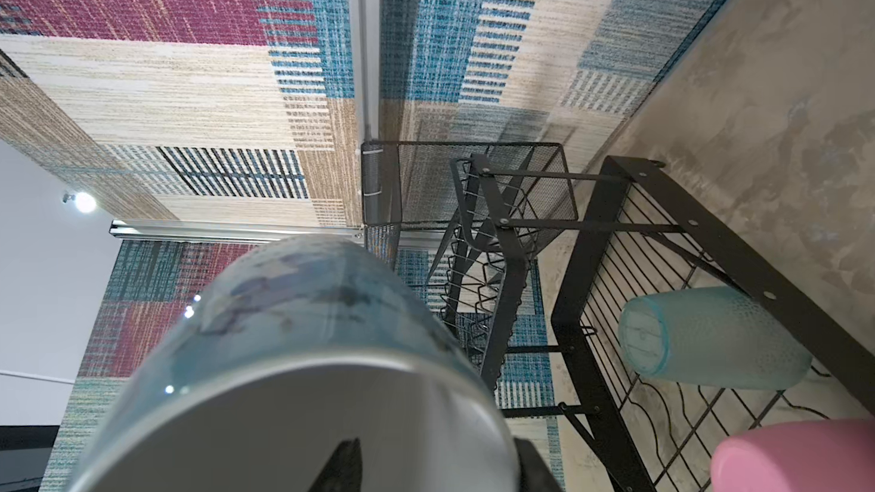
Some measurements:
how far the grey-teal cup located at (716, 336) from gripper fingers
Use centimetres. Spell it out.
Thirty centimetres

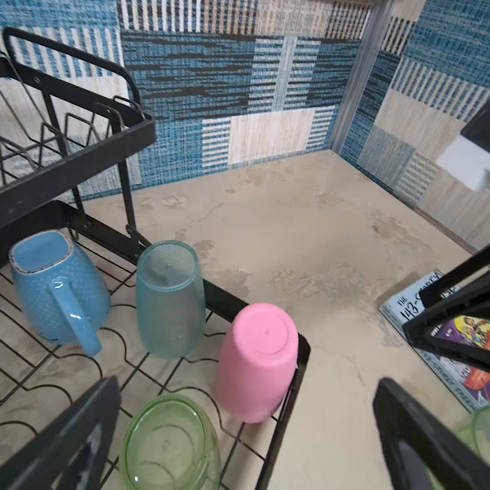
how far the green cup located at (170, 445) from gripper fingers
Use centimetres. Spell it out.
Thirteen centimetres

